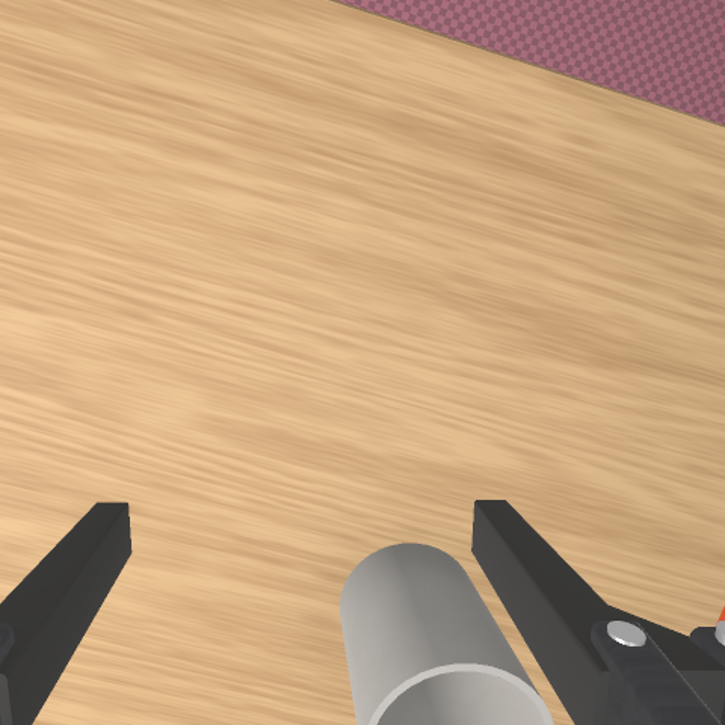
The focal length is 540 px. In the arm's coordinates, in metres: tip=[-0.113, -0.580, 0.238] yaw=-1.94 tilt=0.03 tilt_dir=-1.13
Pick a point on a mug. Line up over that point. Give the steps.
Mug: pixel (426, 635)
Going straight down, the gripper lands at: (293, 392)
Error right in the picture ~ 0.049 m
Error up in the picture ~ -0.081 m
Picture right, in the arm's axes = (cos(yaw), sin(yaw)) = (cos(-1.94), sin(-1.94)) = (-0.361, -0.933)
Picture up, in the arm's axes = (-sin(yaw), cos(yaw)) = (0.933, -0.361)
Move = error right * picture right + error up * picture up = 0.049 * (-0.361, -0.933) + (-0.081) * (0.933, -0.361) = (-0.093, -0.016) m
New position = tip + move = (-0.113, -0.580) + (-0.093, -0.016) = (-0.206, -0.596) m
Distance to move = sqrt((-0.093)**2 + (-0.016)**2) = 0.094 m
Lined up already (within 0.02 m)? 0.094 >= 0.02, so no
